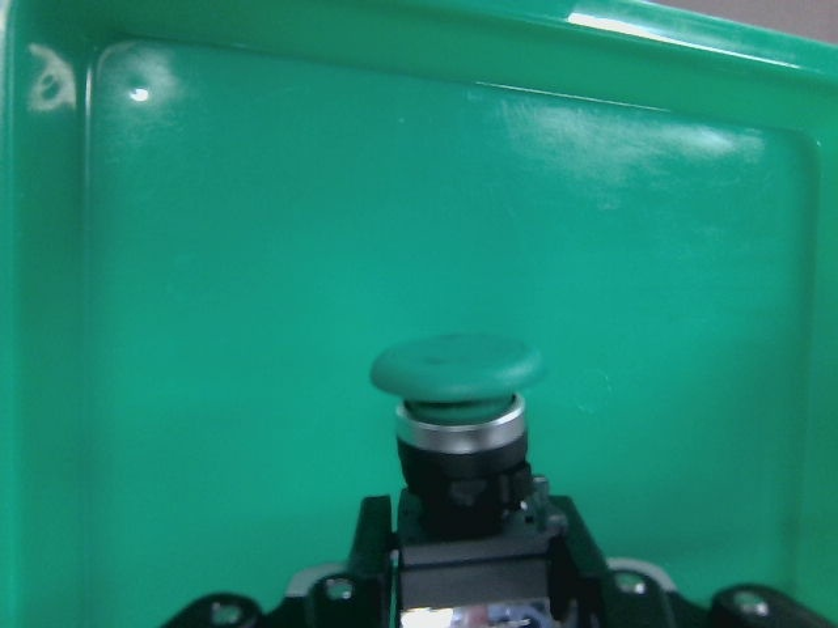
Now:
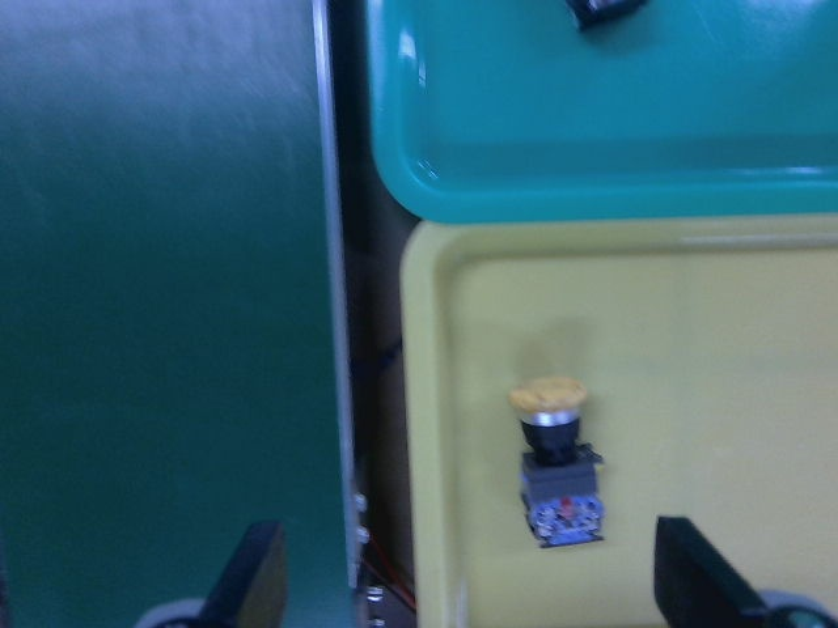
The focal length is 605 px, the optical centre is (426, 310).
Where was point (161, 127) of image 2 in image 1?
out of view
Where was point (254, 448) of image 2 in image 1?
out of view
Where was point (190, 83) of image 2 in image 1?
out of view
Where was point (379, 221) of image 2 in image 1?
out of view
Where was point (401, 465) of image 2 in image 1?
out of view
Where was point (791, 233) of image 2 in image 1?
out of view
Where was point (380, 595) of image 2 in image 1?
out of view
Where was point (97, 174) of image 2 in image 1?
out of view
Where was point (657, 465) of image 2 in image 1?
out of view
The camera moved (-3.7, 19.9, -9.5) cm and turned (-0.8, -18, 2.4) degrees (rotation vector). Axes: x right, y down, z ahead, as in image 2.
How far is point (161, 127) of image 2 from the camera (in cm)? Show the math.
In image 1: out of view, so can't triangulate
Depth ≈ 23.5 cm
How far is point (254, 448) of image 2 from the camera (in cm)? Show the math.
In image 1: out of view, so can't triangulate
Depth ≈ 24.6 cm
